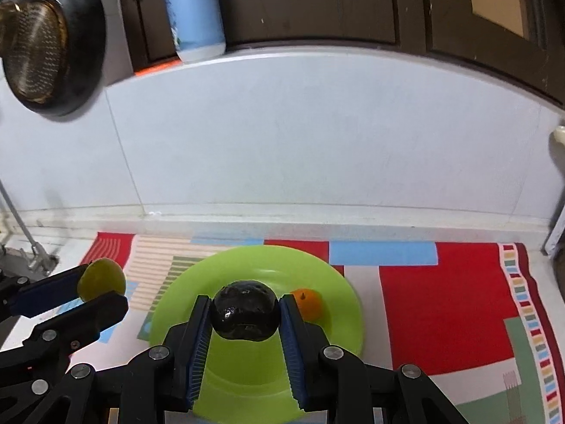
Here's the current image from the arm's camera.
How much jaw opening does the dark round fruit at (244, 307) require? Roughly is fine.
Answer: 3 cm.
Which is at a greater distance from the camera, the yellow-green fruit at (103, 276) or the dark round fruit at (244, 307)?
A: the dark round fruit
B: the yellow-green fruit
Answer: B
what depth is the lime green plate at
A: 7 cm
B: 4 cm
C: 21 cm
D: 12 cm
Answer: C
